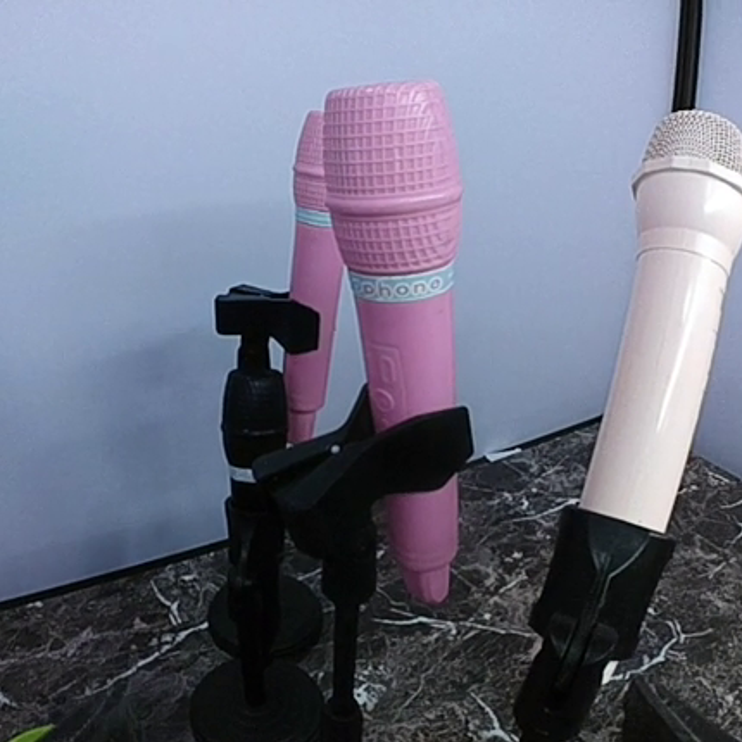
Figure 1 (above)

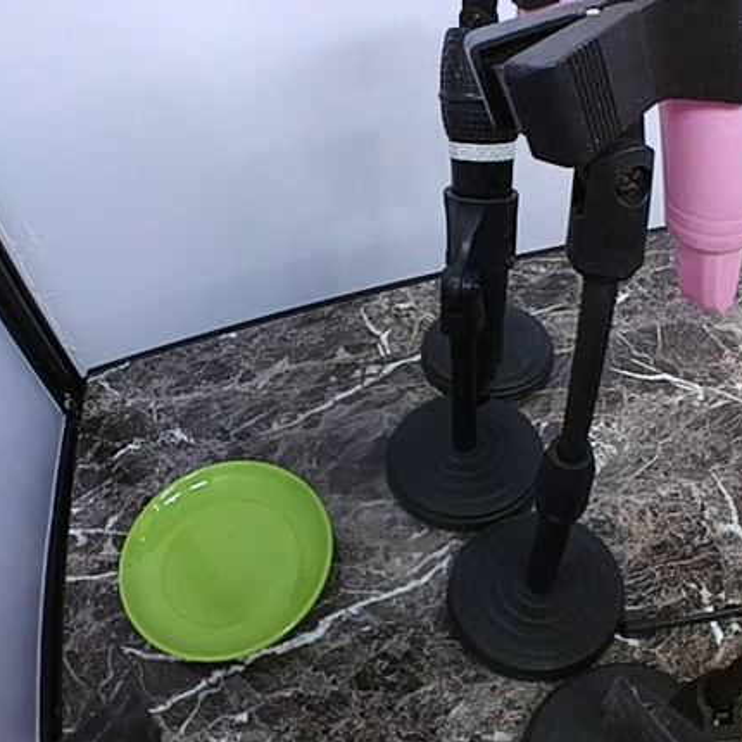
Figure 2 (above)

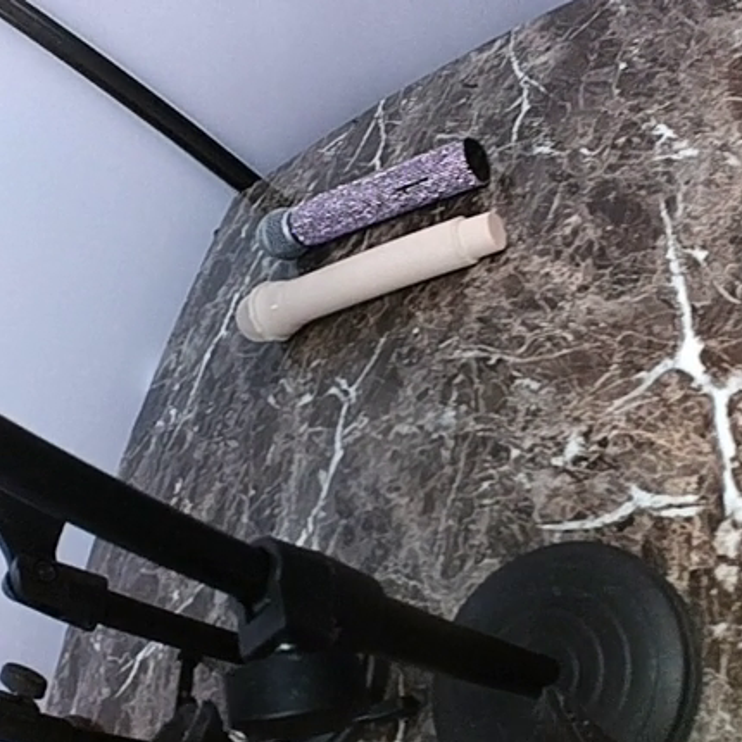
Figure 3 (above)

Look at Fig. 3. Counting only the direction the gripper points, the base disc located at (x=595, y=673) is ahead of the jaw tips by 2.8 inches.
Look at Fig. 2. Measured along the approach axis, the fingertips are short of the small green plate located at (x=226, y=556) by 9.8 inches.
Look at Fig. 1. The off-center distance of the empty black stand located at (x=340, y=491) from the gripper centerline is 0.5 inches left.
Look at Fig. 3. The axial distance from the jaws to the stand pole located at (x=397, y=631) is 1.7 inches.
